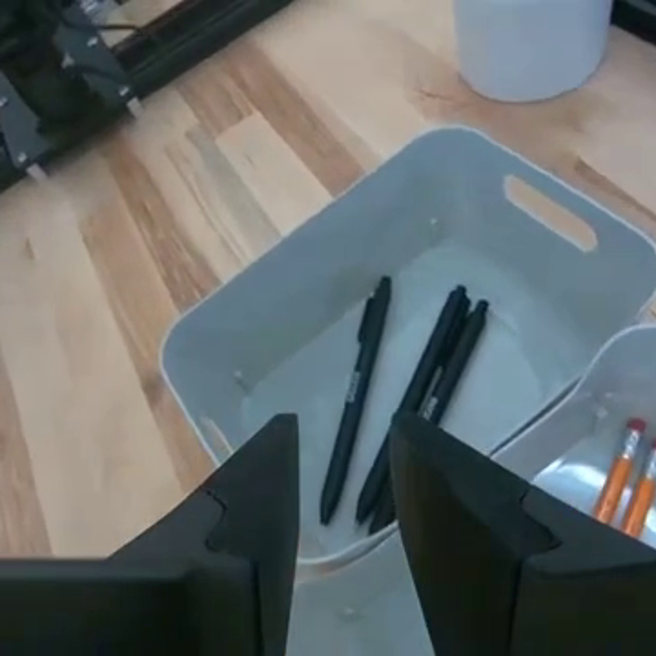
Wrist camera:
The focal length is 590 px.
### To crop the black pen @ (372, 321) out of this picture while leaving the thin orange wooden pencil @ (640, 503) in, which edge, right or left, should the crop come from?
left

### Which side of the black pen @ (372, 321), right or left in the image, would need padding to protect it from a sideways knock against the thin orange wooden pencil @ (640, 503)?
right

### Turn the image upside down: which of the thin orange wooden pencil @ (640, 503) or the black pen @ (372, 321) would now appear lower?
the black pen

